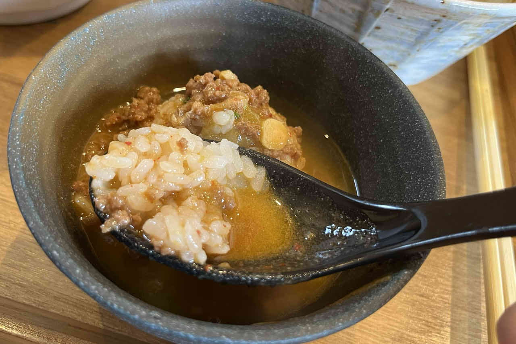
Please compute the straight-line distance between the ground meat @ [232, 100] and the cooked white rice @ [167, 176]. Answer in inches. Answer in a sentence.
The straight-line distance between the ground meat @ [232, 100] and the cooked white rice @ [167, 176] is 1.5in.
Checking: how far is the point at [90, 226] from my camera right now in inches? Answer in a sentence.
The point at [90, 226] is at a depth of 4.8in.
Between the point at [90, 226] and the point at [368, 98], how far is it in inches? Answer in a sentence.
A straight line from the point at [368, 98] to the point at [90, 226] would be 3.4in long.
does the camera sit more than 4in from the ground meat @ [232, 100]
yes
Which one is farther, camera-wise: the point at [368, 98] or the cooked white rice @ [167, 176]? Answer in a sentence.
Of the point at [368, 98] and the cooked white rice @ [167, 176], the one farther from the camera is the point at [368, 98].
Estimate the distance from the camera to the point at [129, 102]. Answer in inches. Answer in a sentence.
The point at [129, 102] appears at a camera distance of 6.0in.
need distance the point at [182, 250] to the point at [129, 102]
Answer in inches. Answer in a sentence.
The point at [182, 250] and the point at [129, 102] sit about 2.6in from each other.
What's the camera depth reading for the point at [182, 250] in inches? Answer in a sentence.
The camera depth at the point at [182, 250] is 4.2in.
